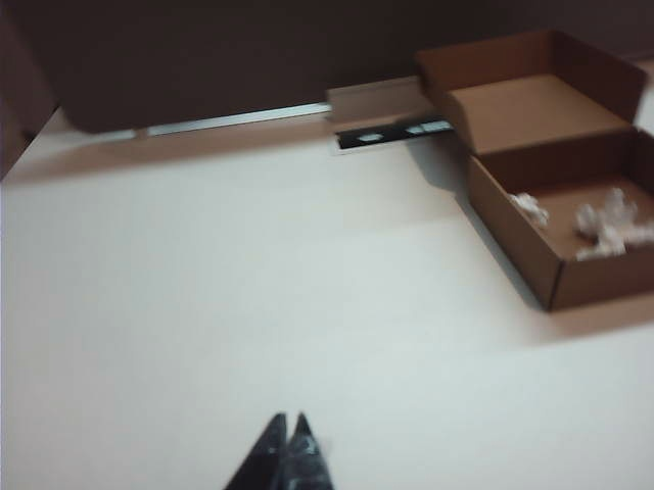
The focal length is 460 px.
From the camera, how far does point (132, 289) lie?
1.607 ft

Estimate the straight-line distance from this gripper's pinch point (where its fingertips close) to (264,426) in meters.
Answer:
0.287

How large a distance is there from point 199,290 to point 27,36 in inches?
19.02

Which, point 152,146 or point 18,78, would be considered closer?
point 152,146

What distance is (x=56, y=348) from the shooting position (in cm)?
43.4

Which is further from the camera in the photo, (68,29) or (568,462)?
(68,29)

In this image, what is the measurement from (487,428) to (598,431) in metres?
0.077

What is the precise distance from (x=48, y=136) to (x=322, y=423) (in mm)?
745

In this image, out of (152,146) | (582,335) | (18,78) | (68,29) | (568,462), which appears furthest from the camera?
(18,78)

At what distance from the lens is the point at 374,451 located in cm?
33.6

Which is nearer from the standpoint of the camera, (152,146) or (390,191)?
(390,191)

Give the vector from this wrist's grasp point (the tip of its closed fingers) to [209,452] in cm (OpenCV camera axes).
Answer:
(-8.3, 11.5, 24.9)

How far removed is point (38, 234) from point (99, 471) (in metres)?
0.363

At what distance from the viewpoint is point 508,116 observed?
0.588 meters

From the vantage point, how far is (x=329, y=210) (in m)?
0.570

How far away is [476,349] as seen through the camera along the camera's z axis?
39.7cm

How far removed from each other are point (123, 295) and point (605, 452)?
1.471 ft

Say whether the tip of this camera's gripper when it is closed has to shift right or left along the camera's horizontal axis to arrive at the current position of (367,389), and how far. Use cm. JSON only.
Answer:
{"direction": "right", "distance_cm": 3.5}

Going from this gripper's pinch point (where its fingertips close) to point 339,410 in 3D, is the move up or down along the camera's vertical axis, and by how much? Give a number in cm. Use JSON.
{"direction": "down", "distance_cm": 9.1}

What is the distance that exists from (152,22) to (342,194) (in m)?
0.373

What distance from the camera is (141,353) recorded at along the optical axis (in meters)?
0.422

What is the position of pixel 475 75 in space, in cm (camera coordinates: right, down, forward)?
(20.0, -24.4, 66.4)

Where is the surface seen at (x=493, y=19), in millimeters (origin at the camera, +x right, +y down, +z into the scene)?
(243, -350, 719)

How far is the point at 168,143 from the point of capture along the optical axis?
751 mm

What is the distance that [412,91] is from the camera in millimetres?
741

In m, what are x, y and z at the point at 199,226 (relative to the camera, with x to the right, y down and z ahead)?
(-0.166, -0.025, 0.568)

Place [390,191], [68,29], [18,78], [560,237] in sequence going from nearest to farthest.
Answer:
[560,237] < [390,191] < [68,29] < [18,78]
